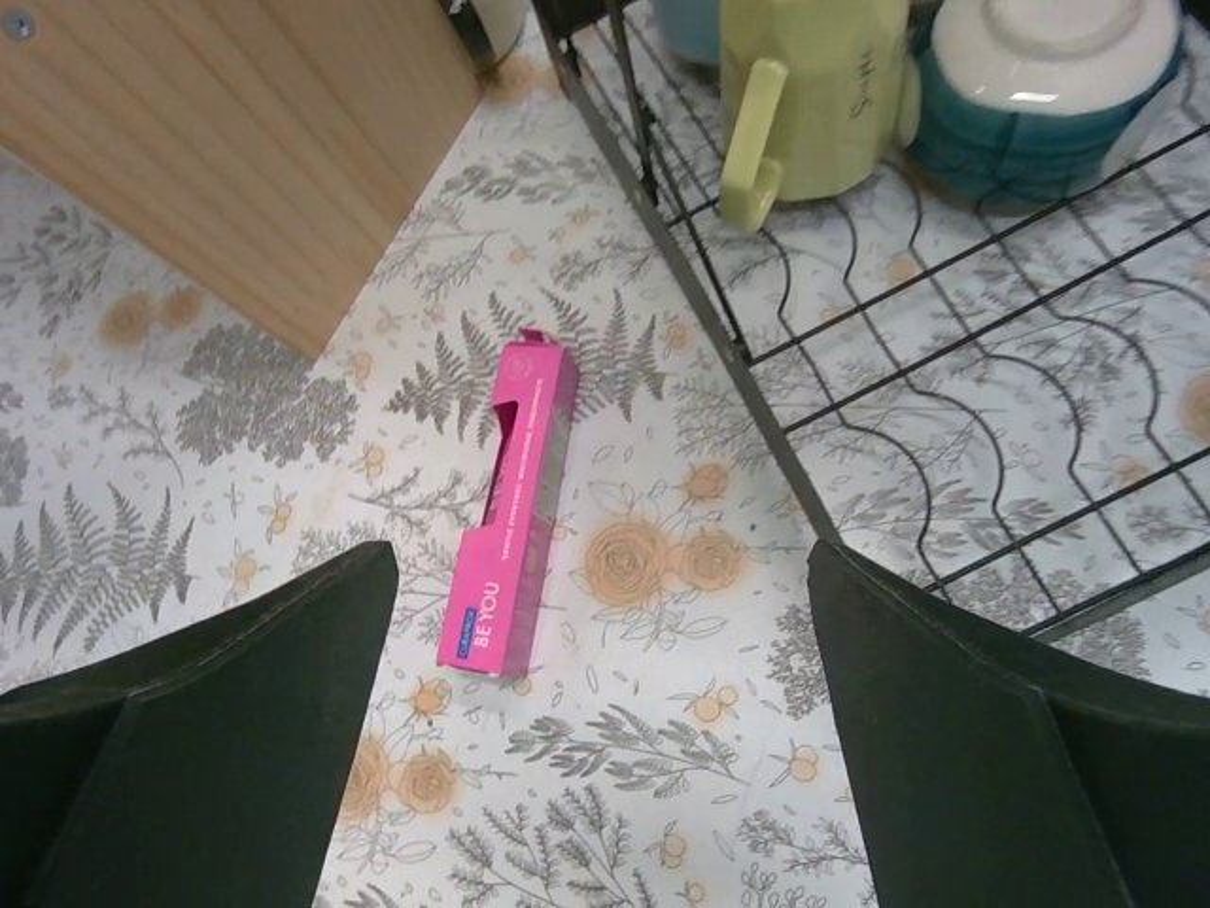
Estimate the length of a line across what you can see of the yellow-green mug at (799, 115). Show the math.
Real size: about 9.0 cm
Edge pixels: (725, 115), (917, 115)
Apparent size = 917 - 725 = 192 px
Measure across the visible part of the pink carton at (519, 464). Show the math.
Real size: about 16.3 cm
Edge pixels: (480, 672), (544, 334)
Apparent size = sqrt((544 - 480)^2 + (672 - 334)^2) = 344 px
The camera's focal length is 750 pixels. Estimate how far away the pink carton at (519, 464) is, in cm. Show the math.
Distance = focal length * real size / apparent size = 750 * 16.3 / 344 = 35.5 cm
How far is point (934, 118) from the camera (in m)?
0.33
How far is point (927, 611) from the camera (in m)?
0.10
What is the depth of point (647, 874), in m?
0.32
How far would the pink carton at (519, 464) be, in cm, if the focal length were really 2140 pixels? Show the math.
Distance = focal length * real size / apparent size = 2140 * 16.3 / 344 = 101.4 cm
